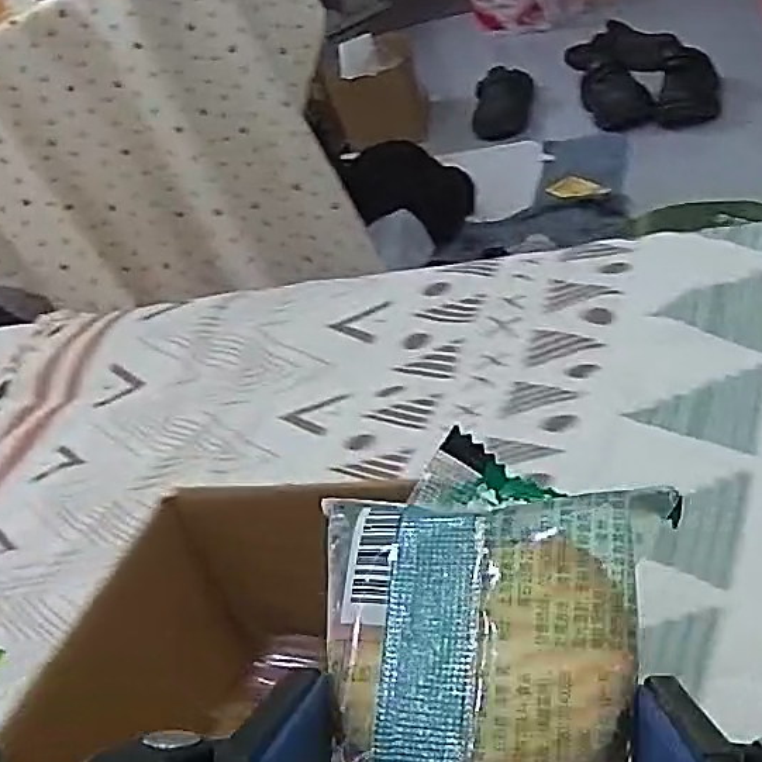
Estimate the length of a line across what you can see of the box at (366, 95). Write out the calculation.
True size ≈ 18.9 cm
Edges: (330, 105), (418, 82)
Apparent size = √((418 - 330)² + (105 - 82)²) = 91 px
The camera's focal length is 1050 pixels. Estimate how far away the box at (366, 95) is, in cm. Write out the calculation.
Depth = focal length × true size / apparent size = 1050 × 18.9 / 91 = 218.1 cm
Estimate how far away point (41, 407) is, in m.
0.743
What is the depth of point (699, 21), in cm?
222.9
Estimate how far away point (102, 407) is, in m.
0.721
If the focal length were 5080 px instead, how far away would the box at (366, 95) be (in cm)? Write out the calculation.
Depth = focal length × true size / apparent size = 5080 × 18.9 / 91 = 1055.1 cm
